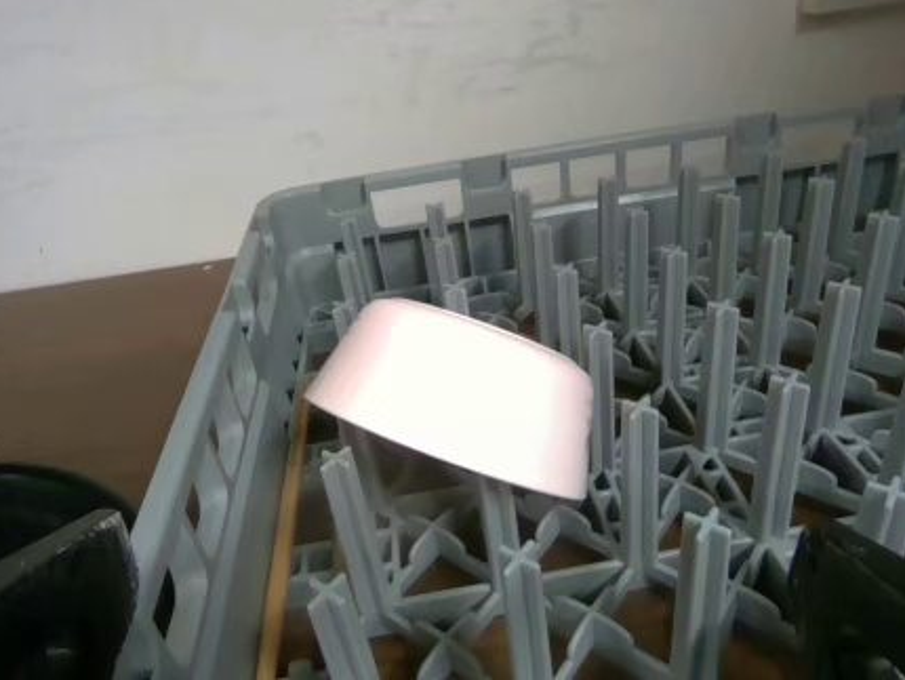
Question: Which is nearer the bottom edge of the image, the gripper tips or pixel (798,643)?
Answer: pixel (798,643)

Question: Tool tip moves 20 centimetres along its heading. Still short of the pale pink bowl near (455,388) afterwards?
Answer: nope

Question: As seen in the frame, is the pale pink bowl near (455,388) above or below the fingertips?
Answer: above

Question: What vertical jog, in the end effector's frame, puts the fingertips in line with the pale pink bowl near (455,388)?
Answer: down 5.4 centimetres

